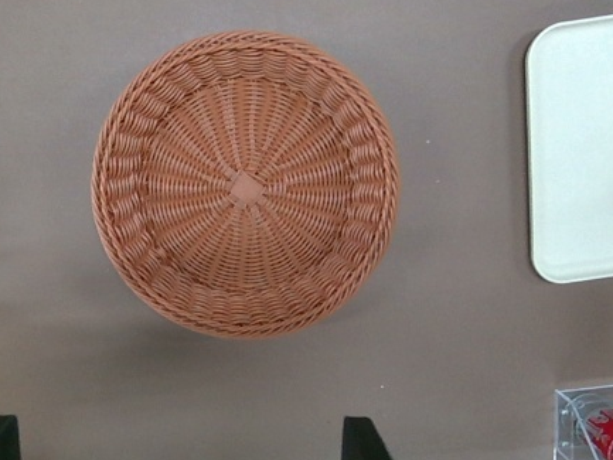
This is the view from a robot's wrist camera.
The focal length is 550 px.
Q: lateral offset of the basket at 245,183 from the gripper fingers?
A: 3.4 cm to the right.
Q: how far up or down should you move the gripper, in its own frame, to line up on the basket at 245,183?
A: 5.2 cm up.
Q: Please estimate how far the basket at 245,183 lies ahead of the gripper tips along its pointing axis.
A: Roughly 41.1 cm.
